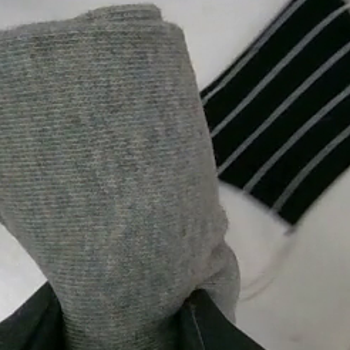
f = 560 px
For this image, determine the depth of the rolled grey sock @ x=98, y=161. Answer: 10.9cm
Could you check if the striped sock @ x=312, y=90 is closer to the camera than 70cm? Answer: Yes
Estimate the camera's range to the point at x=309, y=176. Answer: 28.9cm
From this vantage point, how far off is the point at x=282, y=84? Answer: 29.8cm
Report the depth value at the point at x=131, y=339. Answer: 11.6cm
